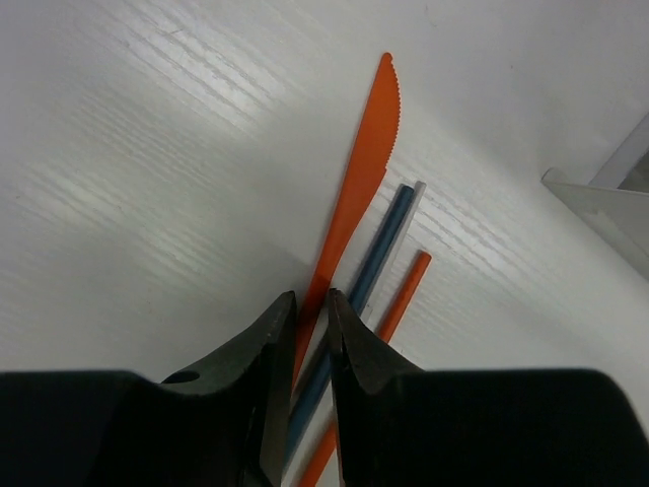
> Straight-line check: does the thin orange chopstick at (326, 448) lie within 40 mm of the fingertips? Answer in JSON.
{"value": false}
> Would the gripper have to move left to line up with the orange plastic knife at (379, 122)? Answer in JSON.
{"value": false}
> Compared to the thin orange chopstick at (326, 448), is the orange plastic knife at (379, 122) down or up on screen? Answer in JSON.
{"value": "up"}
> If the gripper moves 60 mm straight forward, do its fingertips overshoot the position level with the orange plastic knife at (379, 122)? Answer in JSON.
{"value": true}
